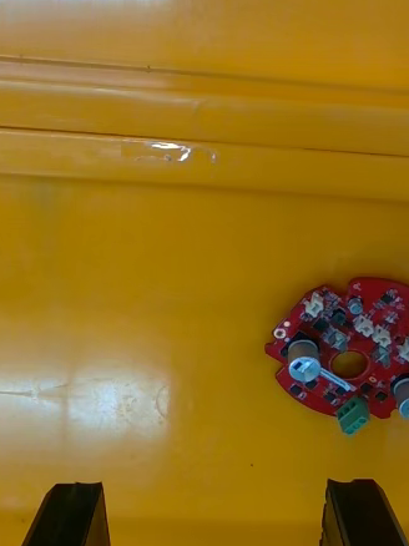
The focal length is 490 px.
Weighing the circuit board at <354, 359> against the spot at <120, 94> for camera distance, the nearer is the spot at <120, 94>.
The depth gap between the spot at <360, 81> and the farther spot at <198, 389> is 0.063 metres.
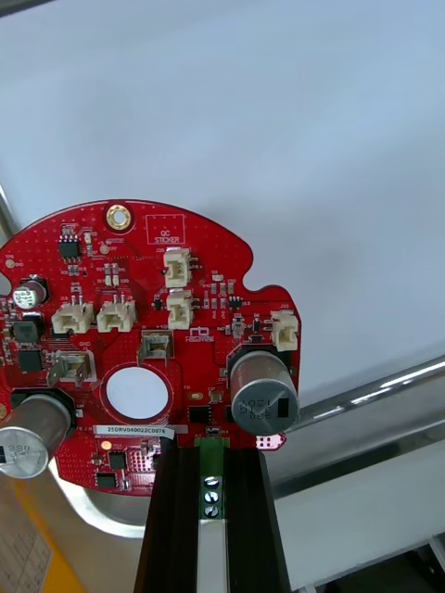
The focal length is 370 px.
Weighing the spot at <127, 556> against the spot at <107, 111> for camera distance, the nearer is the spot at <107, 111>.
